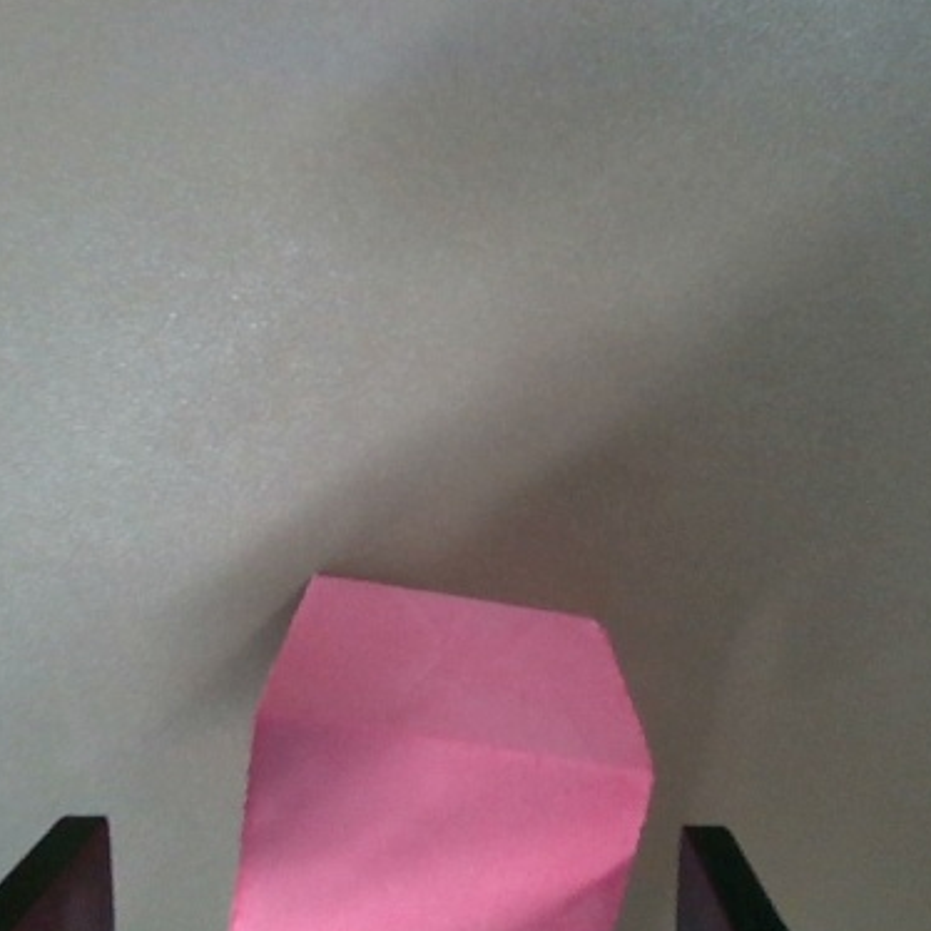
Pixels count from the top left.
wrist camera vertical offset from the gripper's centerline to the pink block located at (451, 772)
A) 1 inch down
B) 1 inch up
B
